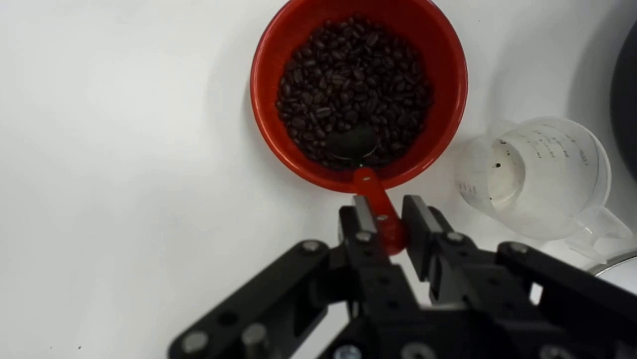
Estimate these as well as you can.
How do pixel 419,213 and pixel 551,68 compare, which is closer to the camera? pixel 419,213
How far does pixel 276,294 lie from the point of view of this shot? 9.8 centimeters
I wonder if pixel 292,20 is further away from the camera than pixel 420,246. yep
Tell me how far into the scene pixel 394,259 sits, measured from the camera. 33.4 centimeters
depth from camera for pixel 214,197 33.3 centimeters
need distance pixel 394,259 to pixel 276,294 25.3 centimeters
